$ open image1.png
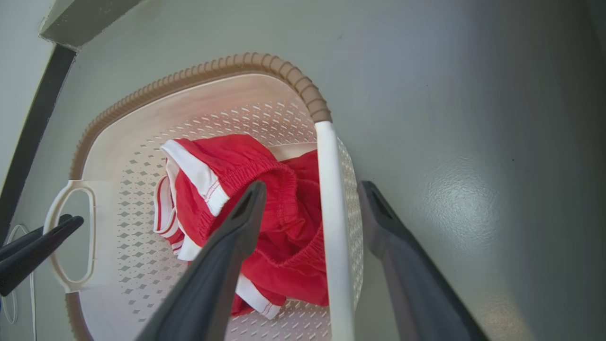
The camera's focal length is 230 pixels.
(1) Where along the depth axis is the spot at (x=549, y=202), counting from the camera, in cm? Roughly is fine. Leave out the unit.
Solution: 16
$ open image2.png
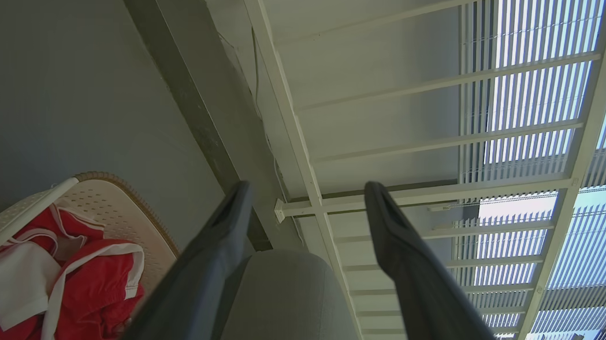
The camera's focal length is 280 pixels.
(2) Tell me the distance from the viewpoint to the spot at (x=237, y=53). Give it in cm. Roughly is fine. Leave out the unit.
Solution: 96
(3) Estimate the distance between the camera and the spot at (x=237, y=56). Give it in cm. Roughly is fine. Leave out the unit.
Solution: 96
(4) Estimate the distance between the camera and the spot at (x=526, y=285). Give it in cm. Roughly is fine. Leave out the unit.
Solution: 118
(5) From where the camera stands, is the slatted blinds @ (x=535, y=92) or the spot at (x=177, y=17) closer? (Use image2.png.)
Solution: spot at (x=177, y=17)
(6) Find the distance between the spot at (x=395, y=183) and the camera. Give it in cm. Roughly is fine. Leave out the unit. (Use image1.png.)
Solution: 20
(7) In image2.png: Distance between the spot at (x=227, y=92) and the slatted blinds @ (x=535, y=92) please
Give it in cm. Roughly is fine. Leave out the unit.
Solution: 89
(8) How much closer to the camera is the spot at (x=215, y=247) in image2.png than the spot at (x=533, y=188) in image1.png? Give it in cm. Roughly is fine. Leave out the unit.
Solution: 8
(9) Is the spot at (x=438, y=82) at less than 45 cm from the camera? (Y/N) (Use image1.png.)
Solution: Y
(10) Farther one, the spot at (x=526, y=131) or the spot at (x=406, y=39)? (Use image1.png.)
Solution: spot at (x=406, y=39)
